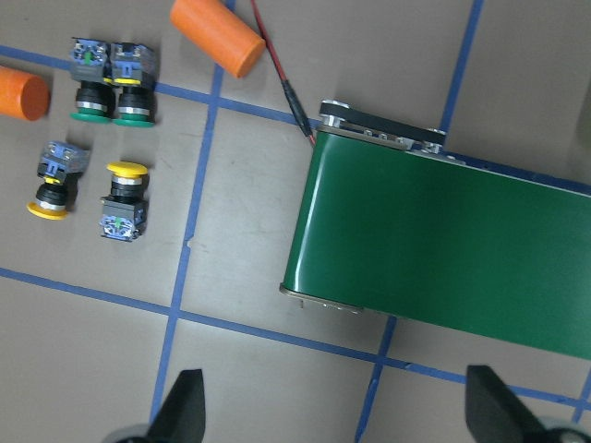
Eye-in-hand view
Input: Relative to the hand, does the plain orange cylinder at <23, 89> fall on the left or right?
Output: left
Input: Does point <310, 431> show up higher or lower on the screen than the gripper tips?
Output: lower
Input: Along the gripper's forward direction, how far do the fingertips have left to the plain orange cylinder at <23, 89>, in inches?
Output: 10.6 in
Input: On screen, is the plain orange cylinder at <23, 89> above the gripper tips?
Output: yes
